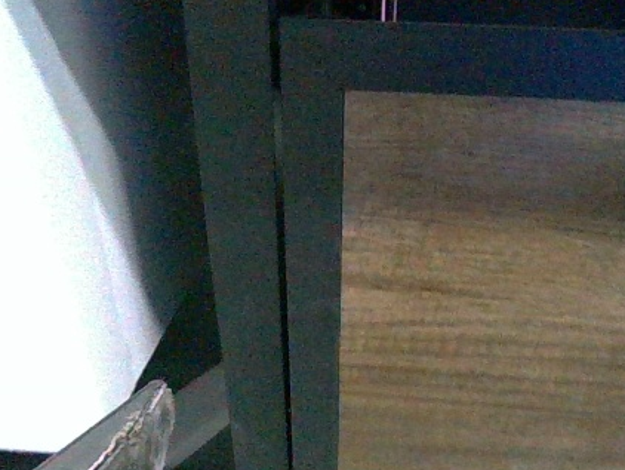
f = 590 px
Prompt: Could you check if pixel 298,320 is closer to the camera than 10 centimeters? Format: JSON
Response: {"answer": false}

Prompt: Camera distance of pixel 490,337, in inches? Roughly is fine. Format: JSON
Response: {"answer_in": 12}

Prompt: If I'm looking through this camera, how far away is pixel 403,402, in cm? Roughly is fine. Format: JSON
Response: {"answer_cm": 32}

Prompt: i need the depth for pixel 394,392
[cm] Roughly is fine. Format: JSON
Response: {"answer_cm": 32}

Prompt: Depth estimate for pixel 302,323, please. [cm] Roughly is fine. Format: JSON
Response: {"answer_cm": 30}

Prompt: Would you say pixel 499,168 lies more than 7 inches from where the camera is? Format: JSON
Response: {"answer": true}

